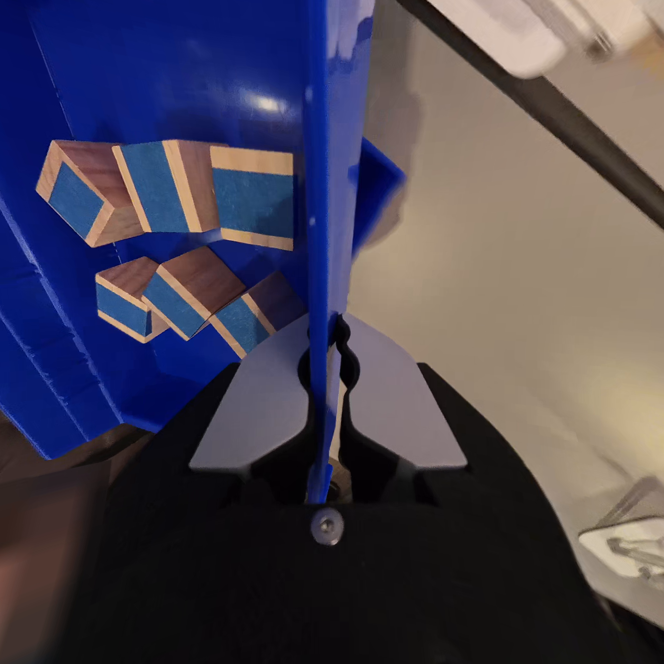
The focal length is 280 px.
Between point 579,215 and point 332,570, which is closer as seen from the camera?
point 332,570

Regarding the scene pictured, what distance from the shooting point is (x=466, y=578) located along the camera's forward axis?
4.4cm

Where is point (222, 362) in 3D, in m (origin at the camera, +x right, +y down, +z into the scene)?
(-0.091, 0.025, 0.230)

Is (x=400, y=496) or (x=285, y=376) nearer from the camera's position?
(x=400, y=496)

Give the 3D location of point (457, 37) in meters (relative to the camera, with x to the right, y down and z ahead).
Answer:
(0.108, -0.254, 0.241)

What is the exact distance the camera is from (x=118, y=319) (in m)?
0.187

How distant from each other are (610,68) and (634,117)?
48mm

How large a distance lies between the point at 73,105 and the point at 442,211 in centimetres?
31.1

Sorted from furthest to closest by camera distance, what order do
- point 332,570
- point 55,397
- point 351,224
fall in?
point 55,397 → point 351,224 → point 332,570

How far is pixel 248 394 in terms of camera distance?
0.084m

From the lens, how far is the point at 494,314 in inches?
14.34

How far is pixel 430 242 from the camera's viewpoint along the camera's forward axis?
0.331 m

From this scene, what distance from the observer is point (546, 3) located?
5.29 inches

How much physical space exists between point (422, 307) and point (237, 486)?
1.155 ft

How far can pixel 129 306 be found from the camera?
17.8 centimetres

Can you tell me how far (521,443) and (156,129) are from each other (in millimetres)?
606

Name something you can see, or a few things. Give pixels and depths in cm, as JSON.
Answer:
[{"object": "blue bin", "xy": [320, 179], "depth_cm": 6.6}]

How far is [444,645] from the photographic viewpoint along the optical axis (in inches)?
1.50
